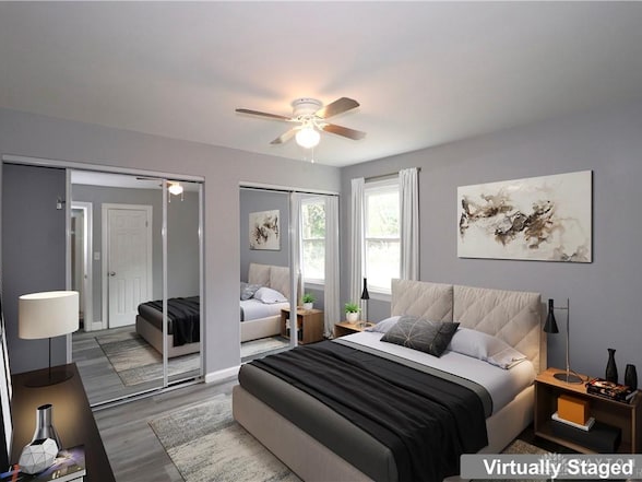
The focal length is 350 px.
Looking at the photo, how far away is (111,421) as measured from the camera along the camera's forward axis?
3037mm

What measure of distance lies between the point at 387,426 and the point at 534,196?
8.39 ft

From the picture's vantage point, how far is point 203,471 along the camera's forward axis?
239cm

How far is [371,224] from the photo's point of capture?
4911mm

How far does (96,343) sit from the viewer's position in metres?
3.35

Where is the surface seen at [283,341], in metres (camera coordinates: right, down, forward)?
(-0.52, 1.38, 4.81)

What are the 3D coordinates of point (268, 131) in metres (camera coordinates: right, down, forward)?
(-0.52, -1.08, 3.44)

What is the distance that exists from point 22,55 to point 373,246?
3983 millimetres

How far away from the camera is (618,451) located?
259cm

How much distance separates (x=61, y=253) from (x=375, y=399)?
2905 millimetres

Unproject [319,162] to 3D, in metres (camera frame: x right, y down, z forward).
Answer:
(-0.03, -1.09, 4.88)

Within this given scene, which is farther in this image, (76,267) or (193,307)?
(193,307)

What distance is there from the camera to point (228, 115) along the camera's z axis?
9.80ft

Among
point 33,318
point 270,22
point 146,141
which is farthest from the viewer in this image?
point 146,141

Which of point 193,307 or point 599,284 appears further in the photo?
point 193,307

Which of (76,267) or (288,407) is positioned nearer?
(288,407)

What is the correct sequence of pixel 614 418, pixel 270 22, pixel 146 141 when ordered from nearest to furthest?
pixel 270 22 < pixel 614 418 < pixel 146 141

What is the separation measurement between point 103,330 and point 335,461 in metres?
2.64

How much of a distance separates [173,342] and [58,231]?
1.56 m

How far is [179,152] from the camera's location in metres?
3.66

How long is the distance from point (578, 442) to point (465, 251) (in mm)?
1844

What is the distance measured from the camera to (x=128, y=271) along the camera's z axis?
3506 millimetres

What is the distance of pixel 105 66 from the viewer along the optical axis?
214 cm
